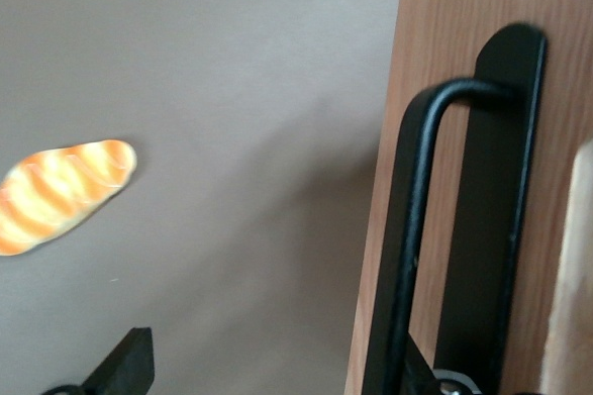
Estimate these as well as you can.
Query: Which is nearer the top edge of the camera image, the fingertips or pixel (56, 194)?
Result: pixel (56, 194)
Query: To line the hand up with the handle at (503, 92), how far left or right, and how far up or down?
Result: right: 0.081 meters and up: 0.089 meters
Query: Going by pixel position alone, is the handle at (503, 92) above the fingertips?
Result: yes
